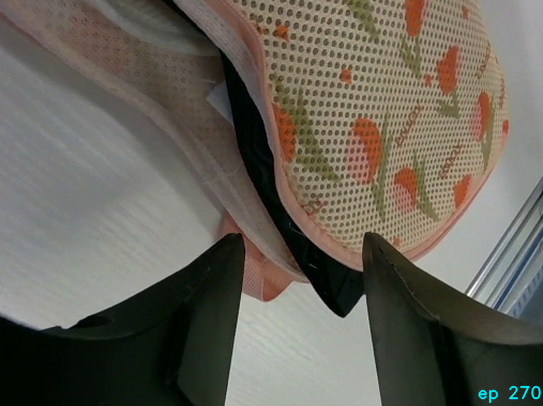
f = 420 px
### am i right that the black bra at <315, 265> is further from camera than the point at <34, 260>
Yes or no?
yes

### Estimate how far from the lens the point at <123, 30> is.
approx. 144 millimeters

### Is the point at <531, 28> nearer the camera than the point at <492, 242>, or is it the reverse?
the point at <531, 28>

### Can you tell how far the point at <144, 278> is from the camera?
approx. 186 millimeters

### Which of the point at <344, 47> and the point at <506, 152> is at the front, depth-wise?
the point at <344, 47>

